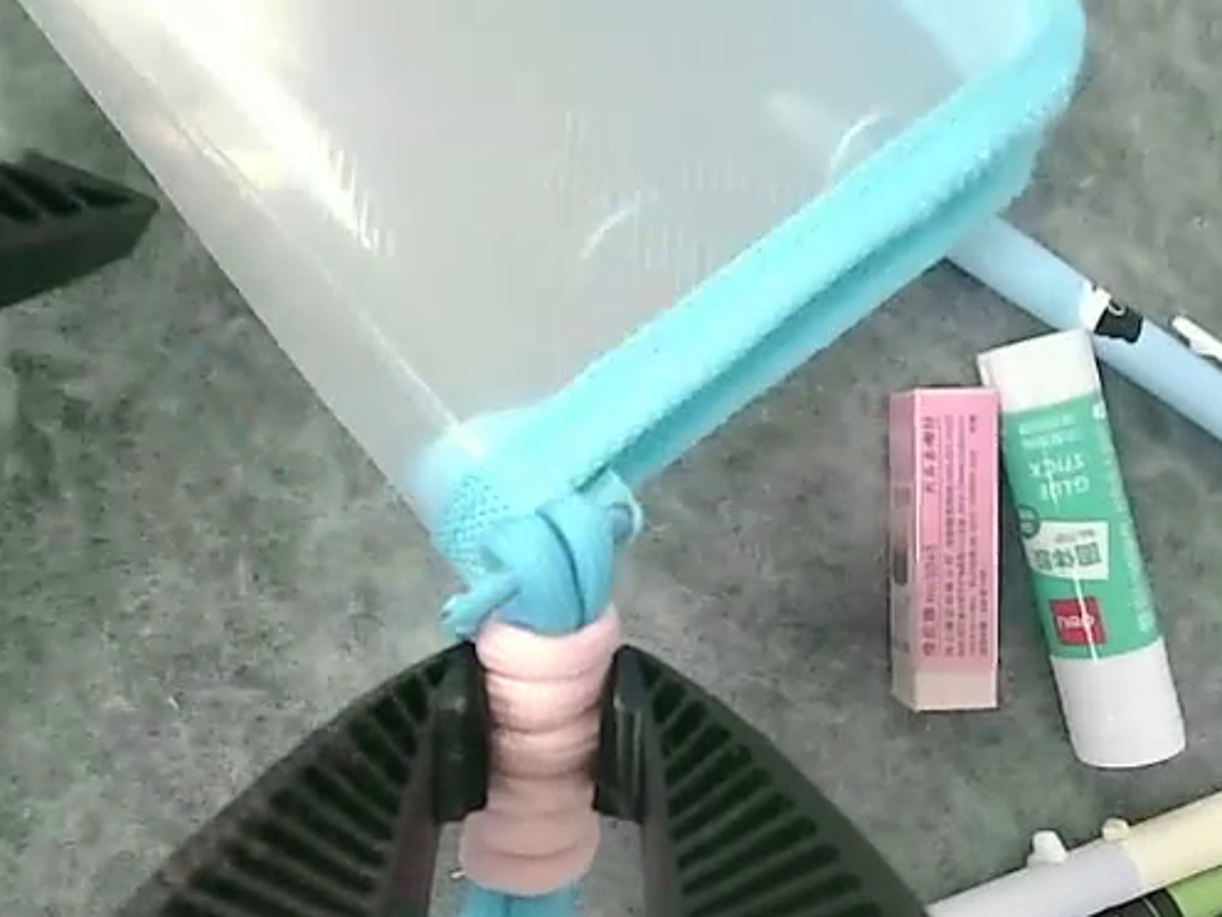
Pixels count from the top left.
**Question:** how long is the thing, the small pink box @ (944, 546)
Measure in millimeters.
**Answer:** 59 millimeters.

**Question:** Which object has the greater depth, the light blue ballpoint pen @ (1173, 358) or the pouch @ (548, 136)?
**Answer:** The farther one is the light blue ballpoint pen.

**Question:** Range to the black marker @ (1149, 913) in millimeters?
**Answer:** Around 213 millimeters.

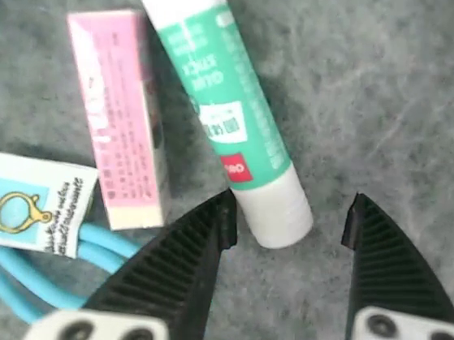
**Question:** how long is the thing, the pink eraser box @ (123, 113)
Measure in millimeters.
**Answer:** 58 millimeters.

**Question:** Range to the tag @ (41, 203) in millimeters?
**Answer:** Around 108 millimeters.

